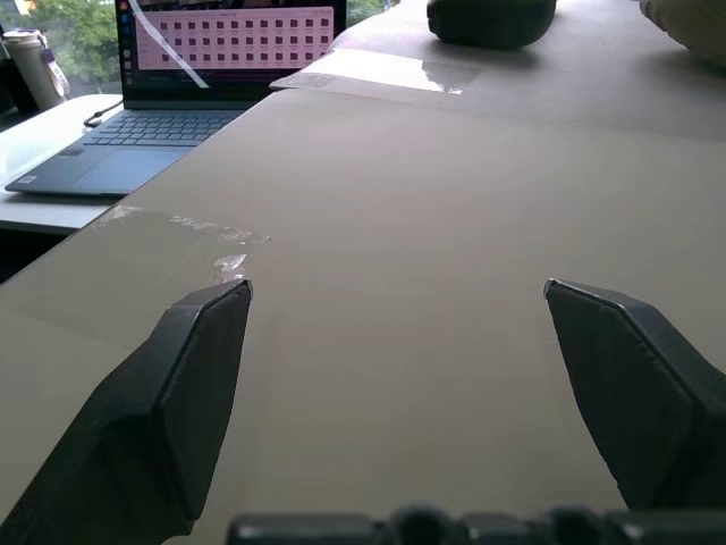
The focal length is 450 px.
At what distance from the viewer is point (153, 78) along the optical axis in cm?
55.4

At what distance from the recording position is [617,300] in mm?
80

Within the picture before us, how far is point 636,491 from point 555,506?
0.015 meters

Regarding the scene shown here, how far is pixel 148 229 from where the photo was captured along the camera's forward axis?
0.618 feet

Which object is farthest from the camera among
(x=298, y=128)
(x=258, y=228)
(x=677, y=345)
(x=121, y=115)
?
(x=121, y=115)

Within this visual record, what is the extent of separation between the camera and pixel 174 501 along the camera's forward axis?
0.065 metres

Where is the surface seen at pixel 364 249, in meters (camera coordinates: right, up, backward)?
(0.001, 0.008, -0.156)

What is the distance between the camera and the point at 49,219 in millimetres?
350

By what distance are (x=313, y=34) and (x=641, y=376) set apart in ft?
1.767

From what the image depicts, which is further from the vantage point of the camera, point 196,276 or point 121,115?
point 121,115

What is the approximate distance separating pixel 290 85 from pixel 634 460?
278 mm

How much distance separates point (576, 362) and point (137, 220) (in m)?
0.180

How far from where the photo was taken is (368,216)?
17.1 cm

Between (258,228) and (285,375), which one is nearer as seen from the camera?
(285,375)

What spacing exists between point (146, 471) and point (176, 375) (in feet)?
0.043

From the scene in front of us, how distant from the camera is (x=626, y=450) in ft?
0.232

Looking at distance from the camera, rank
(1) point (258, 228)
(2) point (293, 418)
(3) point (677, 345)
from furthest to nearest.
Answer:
(1) point (258, 228) > (2) point (293, 418) > (3) point (677, 345)

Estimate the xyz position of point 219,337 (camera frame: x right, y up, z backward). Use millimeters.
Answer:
(-25, -11, -79)

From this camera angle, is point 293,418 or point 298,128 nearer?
point 293,418

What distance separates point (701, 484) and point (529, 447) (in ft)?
0.093

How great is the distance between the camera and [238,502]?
0.077 meters

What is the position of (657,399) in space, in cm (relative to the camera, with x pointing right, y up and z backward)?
(4.3, -1.9, -6.5)

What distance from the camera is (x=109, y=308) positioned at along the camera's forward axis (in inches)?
5.53
